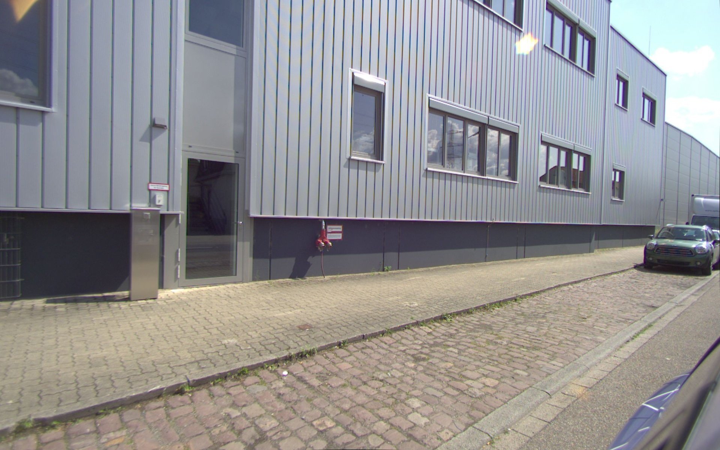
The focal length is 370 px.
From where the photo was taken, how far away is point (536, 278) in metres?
8.91

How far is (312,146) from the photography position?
758cm

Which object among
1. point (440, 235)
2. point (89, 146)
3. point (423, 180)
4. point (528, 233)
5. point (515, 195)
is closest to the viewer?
point (89, 146)

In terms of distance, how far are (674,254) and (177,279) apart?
14563 millimetres

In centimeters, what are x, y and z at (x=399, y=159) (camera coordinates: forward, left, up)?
(908, -109, 145)

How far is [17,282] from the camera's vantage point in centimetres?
494

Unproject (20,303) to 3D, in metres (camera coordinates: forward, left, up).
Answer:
(5.01, 4.50, -1.07)

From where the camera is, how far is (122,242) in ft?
18.8

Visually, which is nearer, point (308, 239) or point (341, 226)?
point (308, 239)

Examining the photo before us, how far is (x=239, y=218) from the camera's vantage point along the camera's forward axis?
6.72 m

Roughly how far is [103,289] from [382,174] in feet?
19.0

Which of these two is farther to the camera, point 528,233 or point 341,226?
point 528,233

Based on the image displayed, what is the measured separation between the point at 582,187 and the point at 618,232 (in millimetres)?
7116

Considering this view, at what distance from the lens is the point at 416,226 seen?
31.9ft

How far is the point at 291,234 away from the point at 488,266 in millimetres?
6079

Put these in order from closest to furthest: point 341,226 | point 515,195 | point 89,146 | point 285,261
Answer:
point 89,146 → point 285,261 → point 341,226 → point 515,195

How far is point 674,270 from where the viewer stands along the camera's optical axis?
496 inches

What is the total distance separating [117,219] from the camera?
5649 mm

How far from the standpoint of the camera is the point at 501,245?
12210 millimetres

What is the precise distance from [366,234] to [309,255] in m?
1.59

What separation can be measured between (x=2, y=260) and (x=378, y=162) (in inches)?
260

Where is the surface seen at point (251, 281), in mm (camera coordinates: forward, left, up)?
(7022, 1964, -1110)

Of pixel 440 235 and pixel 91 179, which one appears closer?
pixel 91 179
